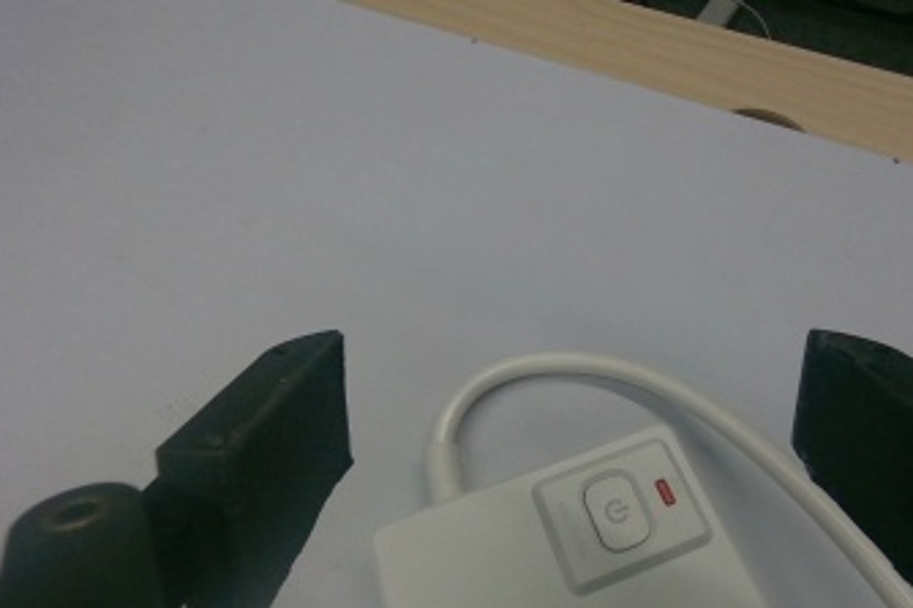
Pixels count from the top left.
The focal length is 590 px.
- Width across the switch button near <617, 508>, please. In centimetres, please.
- That'd be about 1.3 cm.
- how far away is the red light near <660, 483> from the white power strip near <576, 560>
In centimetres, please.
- My estimate is 2.9 cm.
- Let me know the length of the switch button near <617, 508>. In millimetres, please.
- I make the switch button near <617, 508> about 19 mm.
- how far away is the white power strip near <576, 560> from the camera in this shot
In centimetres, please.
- About 14.1 cm from the camera.
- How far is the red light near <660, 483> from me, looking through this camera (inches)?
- Its depth is about 5.9 in.
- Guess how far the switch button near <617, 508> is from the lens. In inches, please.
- 5.8 in or so.
